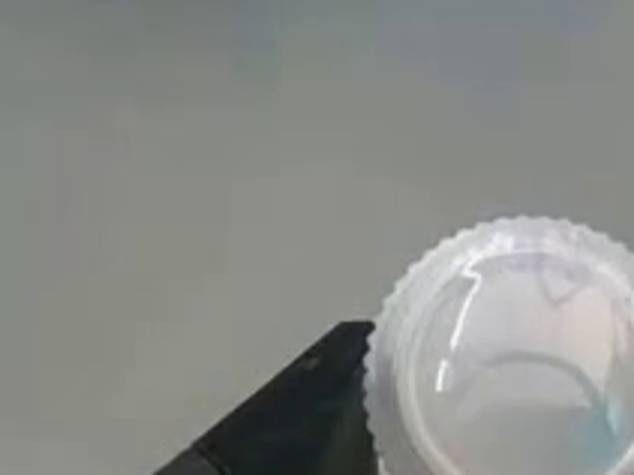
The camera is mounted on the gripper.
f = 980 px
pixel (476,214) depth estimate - 0.17m
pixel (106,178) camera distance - 0.18m
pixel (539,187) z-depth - 0.17m
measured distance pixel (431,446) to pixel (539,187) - 0.09m
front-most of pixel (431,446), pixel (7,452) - pixel (431,446)
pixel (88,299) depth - 0.18m
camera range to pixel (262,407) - 0.09m
